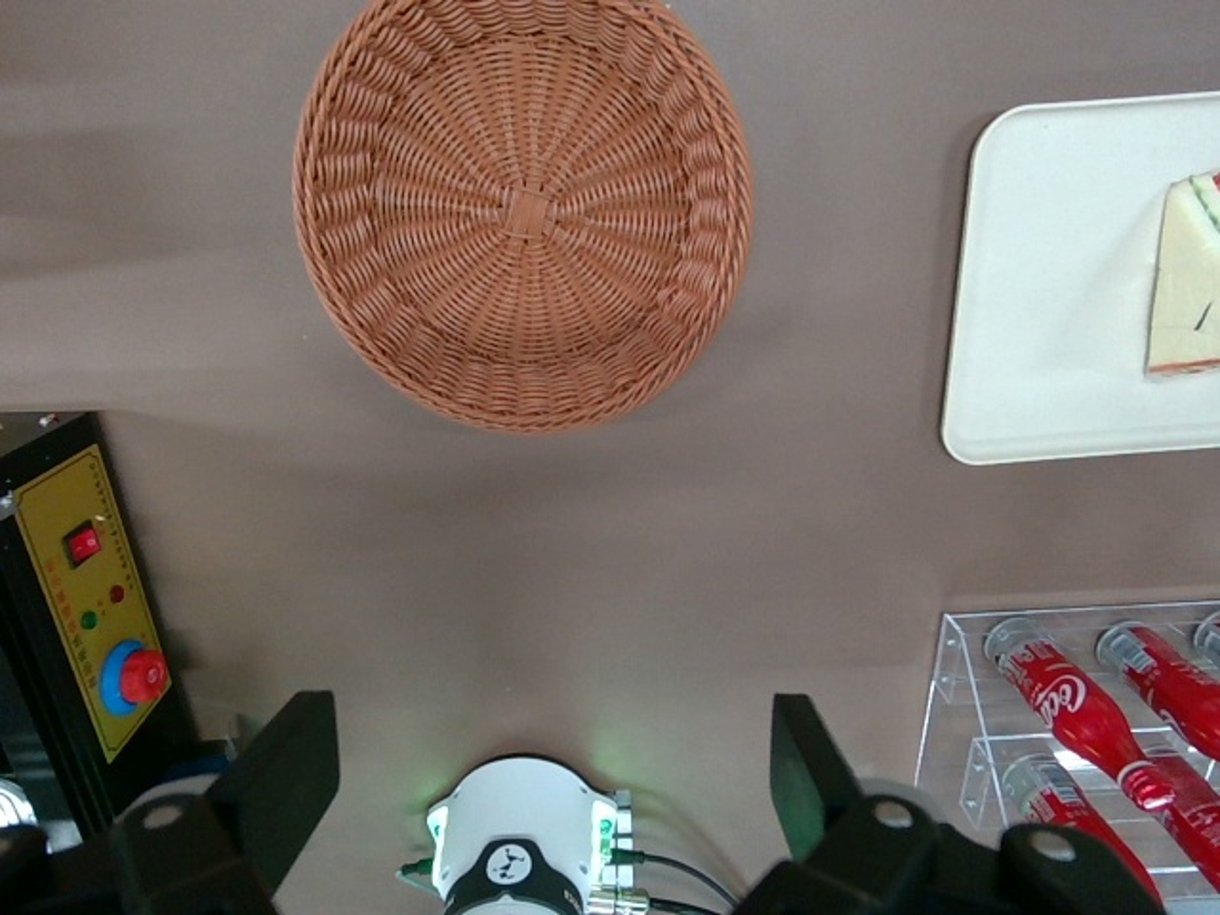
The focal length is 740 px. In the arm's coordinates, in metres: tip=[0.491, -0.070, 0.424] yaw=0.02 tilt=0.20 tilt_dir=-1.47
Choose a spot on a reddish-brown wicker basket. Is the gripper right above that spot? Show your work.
Reddish-brown wicker basket: at (523, 182)
Where the gripper would land: (584, 338)
Offset right in the image ≈ -0.038 m
Offset up in the image ≈ 0.109 m
Image right, in the arm's axes = (cos(yaw), sin(yaw)) = (cos(0.02), sin(0.02)) = (1.000, 0.020)
Image up, in the arm's axes = (-sin(yaw), cos(yaw)) = (-0.020, 1.000)
Move = offset right × image right + offset up × image up = -0.038 × (1.000, 0.020) + 0.109 × (-0.020, 1.000) = (-0.040, 0.108) m
Goal = tip + move = (0.491, -0.070) + (-0.040, 0.108) = (0.451, 0.038) m
Distance to move = √((-0.040)² + 0.108²) = 0.115 m
Lined up (within 0.02 m)? 0.115 ≥ 0.02, so no
